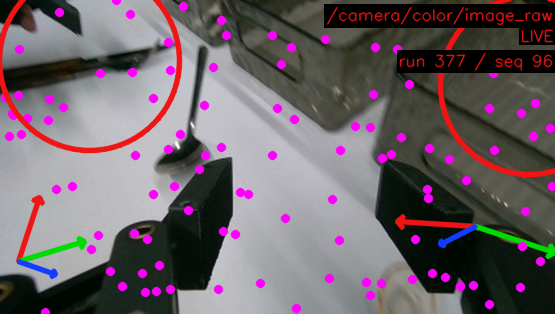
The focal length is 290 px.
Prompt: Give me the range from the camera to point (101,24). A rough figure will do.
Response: Approx. 39 cm.

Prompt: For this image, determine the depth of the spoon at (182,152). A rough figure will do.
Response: Approx. 22 cm.

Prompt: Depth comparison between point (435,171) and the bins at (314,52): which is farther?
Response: The bins at (314,52).

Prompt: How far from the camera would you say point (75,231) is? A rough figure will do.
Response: Approx. 20 cm.

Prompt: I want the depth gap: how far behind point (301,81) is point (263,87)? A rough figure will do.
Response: Approx. 5 cm.

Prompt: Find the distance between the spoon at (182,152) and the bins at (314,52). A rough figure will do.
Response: Approx. 12 cm.

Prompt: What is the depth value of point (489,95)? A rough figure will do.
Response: Approx. 23 cm.

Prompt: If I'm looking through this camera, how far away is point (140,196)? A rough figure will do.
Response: Approx. 21 cm.

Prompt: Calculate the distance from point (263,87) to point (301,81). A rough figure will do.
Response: Approx. 6 cm.

